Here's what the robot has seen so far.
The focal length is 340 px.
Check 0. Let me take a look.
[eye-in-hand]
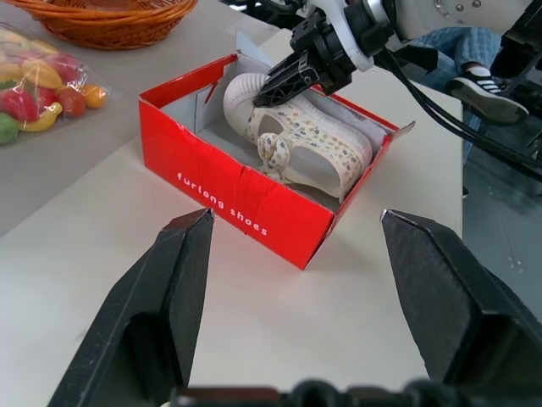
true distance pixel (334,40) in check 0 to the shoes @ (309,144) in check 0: 8.8 centimetres
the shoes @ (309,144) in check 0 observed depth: 30.8 centimetres
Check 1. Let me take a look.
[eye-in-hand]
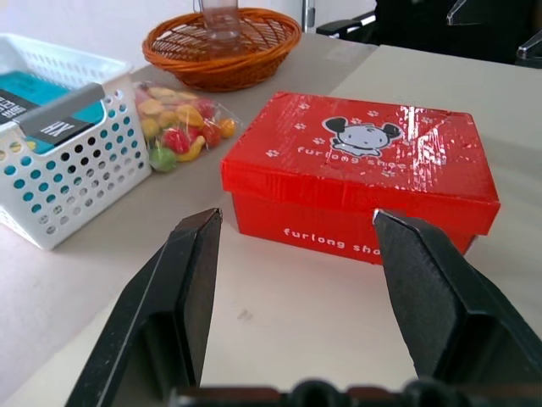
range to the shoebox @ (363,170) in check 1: 25.5 centimetres
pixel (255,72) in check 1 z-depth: 53.2 centimetres
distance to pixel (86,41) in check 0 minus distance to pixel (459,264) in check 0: 37.6 centimetres
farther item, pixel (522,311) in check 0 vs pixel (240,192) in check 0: Pixel (240,192) in check 0
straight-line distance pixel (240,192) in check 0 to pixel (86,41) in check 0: 34.4 centimetres
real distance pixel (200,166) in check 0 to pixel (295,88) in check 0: 11.2 centimetres
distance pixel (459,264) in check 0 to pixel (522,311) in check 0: 1.3 centimetres
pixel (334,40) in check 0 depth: 26.9 centimetres
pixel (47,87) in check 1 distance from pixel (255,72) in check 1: 28.6 centimetres
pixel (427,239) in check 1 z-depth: 7.5 centimetres
